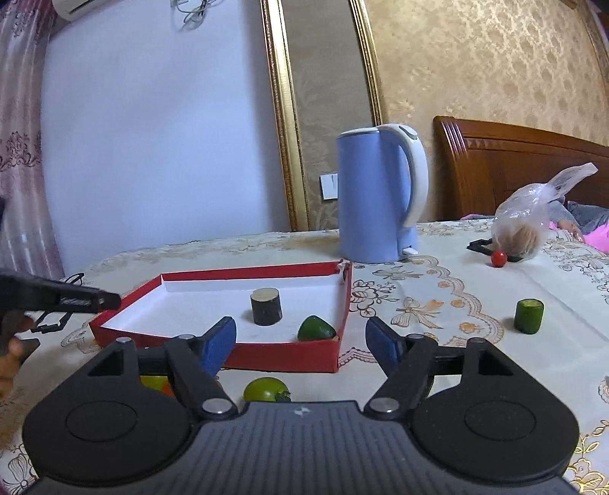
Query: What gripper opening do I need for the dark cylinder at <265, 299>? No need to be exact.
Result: Close to 3 centimetres.
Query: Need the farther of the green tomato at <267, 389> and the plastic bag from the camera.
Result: Probably the plastic bag.
